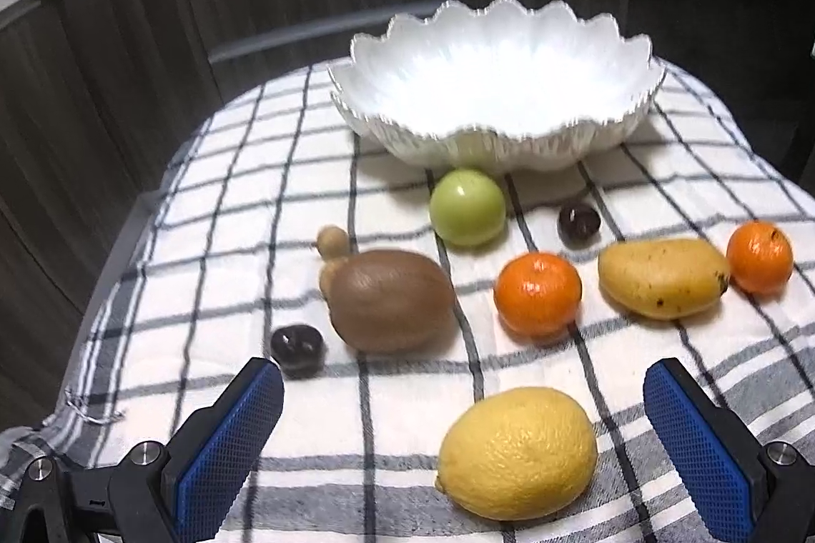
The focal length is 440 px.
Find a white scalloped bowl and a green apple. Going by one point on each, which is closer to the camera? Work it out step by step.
White scalloped bowl: at (502, 87), depth ≈ 43.2 cm
Green apple: at (466, 206), depth ≈ 26.1 cm
Depths: 26.1 < 43.2
Closer: green apple
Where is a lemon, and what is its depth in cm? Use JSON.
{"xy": [517, 458], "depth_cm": 13.7}
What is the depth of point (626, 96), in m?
0.356
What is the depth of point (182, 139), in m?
0.953
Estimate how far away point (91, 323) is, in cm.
75.4
